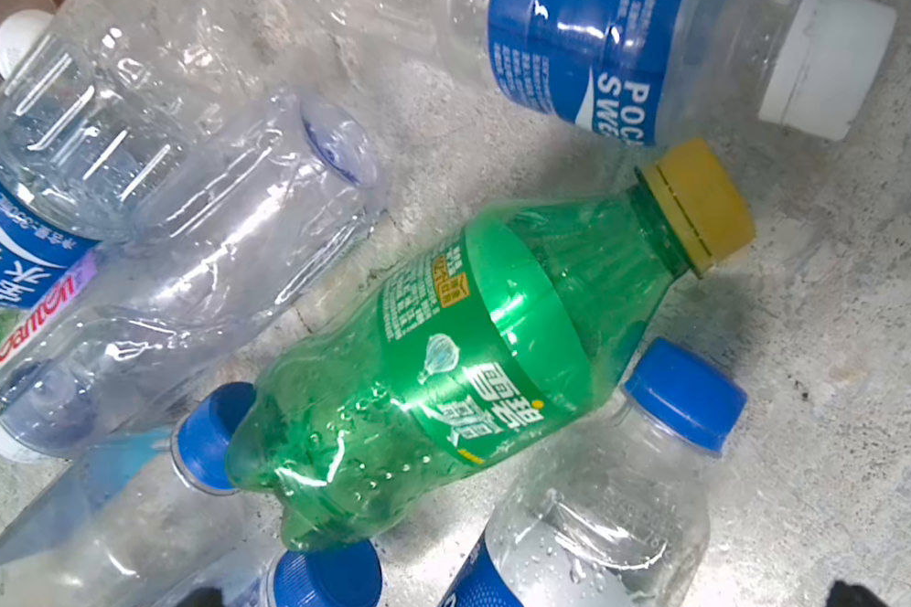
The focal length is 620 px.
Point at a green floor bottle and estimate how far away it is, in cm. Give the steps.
Position in the image: (495, 337)
Opposite edges: (271, 491), (729, 179)
Apparent span = √((729 − 271)² + (491 − 179)²) = 554 px
Real span ≈ 14.6 cm
Depth = focal length × real span / apparent span = 620 × 14.6 / 554 = 16.3 cm
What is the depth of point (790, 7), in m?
0.142
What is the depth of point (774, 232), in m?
0.185
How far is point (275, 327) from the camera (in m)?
0.242
